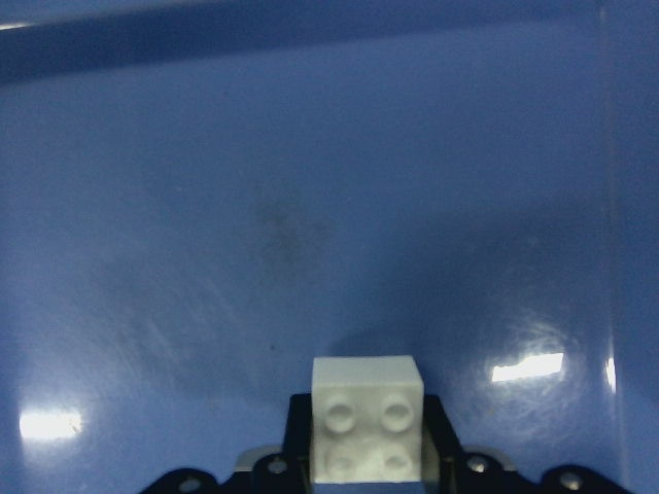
| pixel (140, 288) observed depth (centimetres) | 16.0 |
| camera depth of pixel (435, 197) (centimetres) | 15.4 |
| depth to pixel (523, 177) (centimetres) | 15.3 |
| sensor-to-pixel (304, 463) distance (centimetres) | 11.9 |
| pixel (523, 177) to pixel (435, 197) straight line (centimetres) | 2.9 |
| pixel (445, 307) distance from viewpoint (centimetres) | 15.7 |
